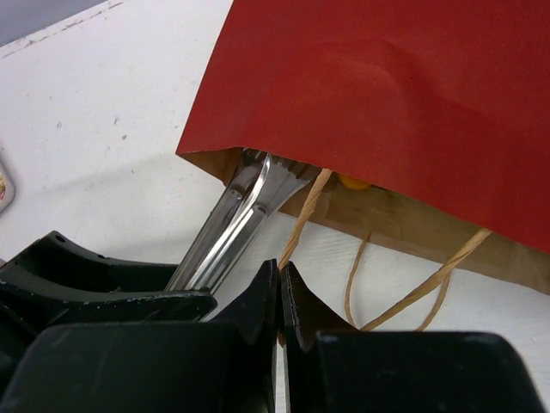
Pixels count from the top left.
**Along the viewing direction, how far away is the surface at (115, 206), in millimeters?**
about 392 mm

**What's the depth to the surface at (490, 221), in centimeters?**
about 14.6 cm

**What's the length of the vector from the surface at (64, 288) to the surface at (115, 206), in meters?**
about 0.214 m

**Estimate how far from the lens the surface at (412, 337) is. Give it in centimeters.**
about 3.3 cm

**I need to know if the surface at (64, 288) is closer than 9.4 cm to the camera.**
no

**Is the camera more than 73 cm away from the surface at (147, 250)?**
no

